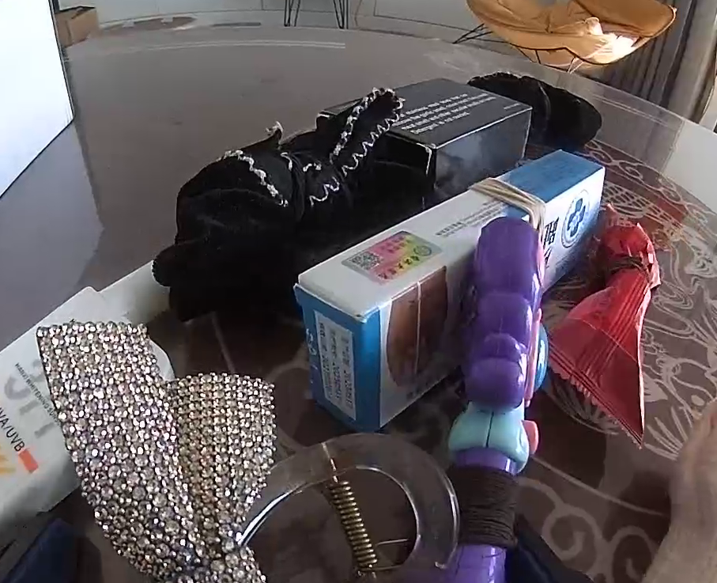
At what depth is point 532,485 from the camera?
122 millimetres

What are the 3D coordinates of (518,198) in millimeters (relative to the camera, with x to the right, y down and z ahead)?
(49, -29, 141)

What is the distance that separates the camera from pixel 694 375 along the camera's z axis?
0.16m

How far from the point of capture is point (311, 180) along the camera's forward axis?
0.471ft

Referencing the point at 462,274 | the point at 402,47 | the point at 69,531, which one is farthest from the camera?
the point at 402,47

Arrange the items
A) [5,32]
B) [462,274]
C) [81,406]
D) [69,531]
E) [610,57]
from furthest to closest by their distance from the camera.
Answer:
1. [610,57]
2. [5,32]
3. [462,274]
4. [69,531]
5. [81,406]

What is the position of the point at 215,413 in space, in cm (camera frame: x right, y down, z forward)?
(-2.3, 1.9, 7.3)

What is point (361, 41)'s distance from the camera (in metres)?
0.41

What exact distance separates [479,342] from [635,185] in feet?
0.82

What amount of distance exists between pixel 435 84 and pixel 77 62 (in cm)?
33.1

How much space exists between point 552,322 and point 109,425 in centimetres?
15.2

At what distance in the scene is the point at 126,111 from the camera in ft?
0.87

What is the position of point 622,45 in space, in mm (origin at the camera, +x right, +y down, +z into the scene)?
(1083, -1022, 1570)

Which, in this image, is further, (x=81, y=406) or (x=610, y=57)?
(x=610, y=57)

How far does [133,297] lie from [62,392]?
7.8 centimetres

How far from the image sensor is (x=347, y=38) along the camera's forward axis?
16.51 inches

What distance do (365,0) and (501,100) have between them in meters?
2.52

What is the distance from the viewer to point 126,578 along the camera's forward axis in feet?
0.29

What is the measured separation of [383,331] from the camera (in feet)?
0.35

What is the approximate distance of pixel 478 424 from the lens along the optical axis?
0.10 meters

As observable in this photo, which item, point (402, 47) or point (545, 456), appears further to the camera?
point (402, 47)

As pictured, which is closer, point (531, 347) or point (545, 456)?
point (531, 347)

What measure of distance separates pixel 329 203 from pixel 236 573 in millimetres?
110
